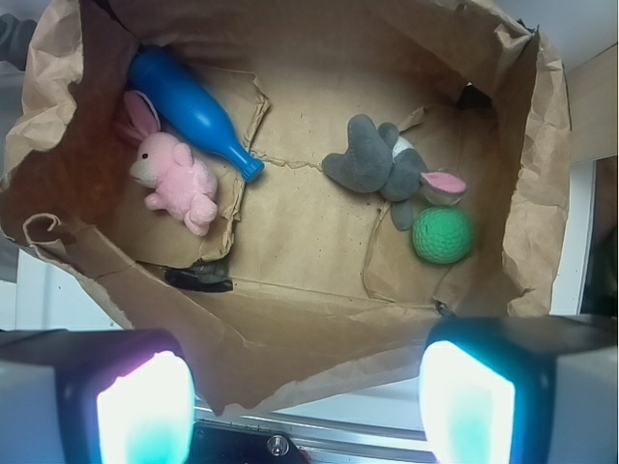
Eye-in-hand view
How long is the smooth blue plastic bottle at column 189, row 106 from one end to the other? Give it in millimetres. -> 124
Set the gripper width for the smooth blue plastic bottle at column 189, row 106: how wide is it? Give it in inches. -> 1.4
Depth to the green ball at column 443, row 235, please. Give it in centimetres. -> 21.2
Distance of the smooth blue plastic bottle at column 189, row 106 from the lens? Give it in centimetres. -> 21.9
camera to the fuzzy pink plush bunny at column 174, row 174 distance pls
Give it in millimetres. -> 216
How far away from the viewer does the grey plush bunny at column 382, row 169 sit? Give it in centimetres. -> 19.6
